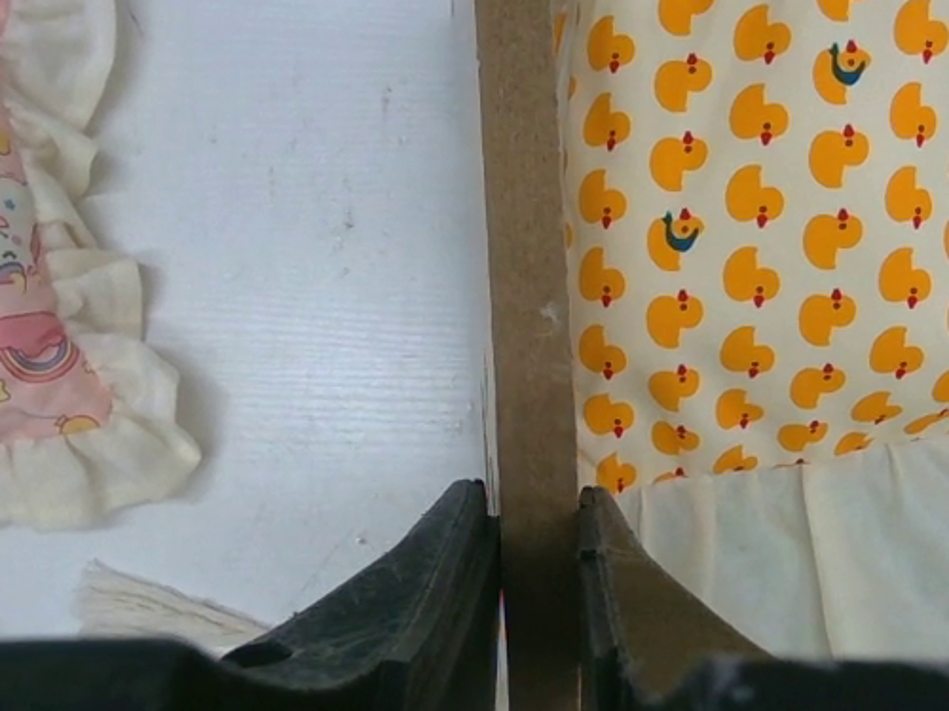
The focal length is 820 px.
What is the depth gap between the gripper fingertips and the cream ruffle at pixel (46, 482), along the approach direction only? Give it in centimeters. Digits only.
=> 10.1
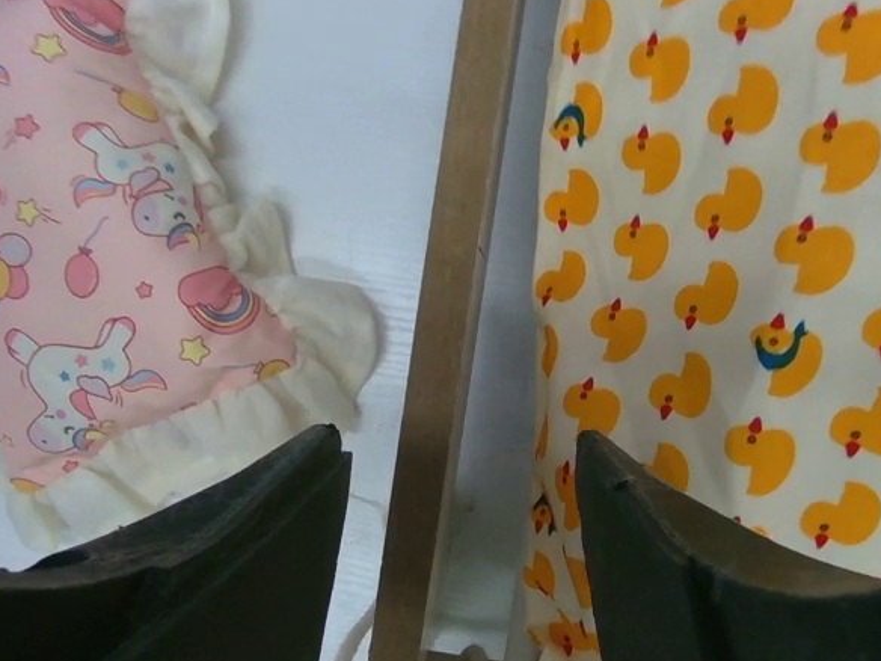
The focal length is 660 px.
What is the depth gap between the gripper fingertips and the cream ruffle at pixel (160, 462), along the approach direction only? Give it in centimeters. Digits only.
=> 6.3
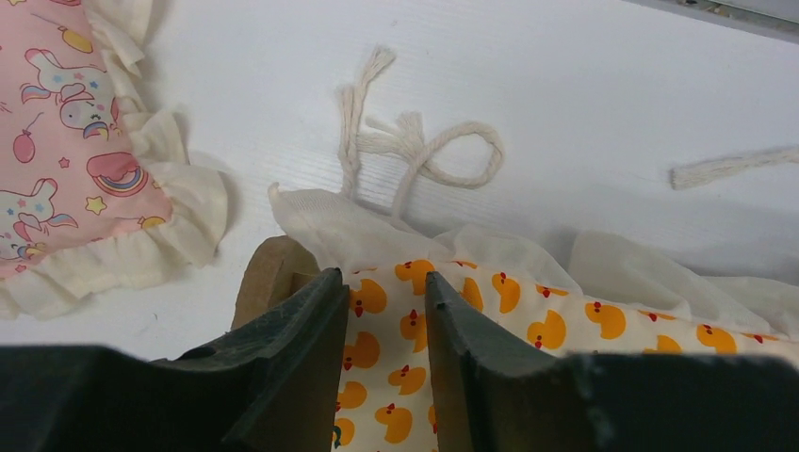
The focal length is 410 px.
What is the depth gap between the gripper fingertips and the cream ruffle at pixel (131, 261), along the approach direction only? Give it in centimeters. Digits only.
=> 6.8
